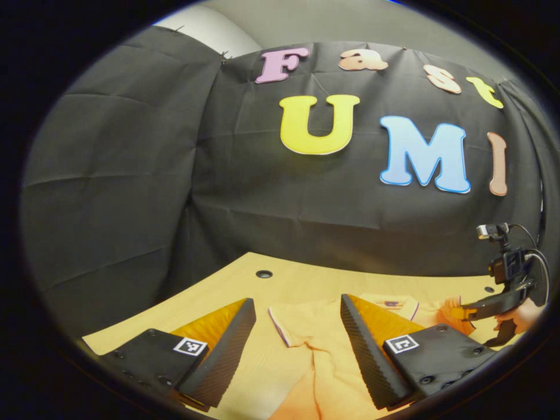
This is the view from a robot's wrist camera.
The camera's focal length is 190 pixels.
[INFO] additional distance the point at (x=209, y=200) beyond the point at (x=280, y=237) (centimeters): 13.3
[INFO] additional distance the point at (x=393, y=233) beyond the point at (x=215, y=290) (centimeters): 9.9
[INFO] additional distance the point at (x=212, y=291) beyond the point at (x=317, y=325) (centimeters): 12.8
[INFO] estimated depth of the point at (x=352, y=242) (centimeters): 64.6
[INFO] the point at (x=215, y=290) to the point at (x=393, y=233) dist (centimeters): 63.5
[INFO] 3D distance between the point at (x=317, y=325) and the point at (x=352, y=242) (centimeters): 39.0
